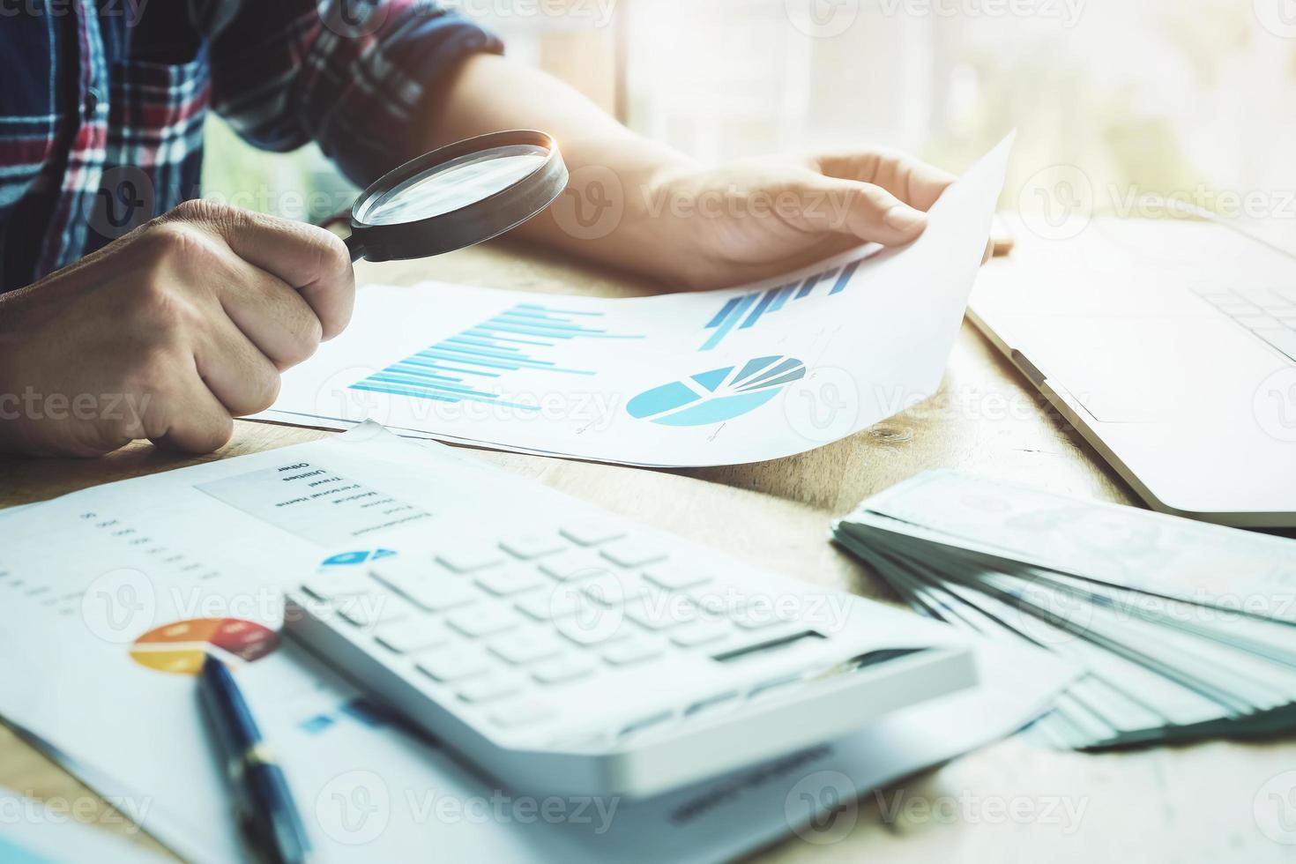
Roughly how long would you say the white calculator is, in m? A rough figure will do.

0.16 meters

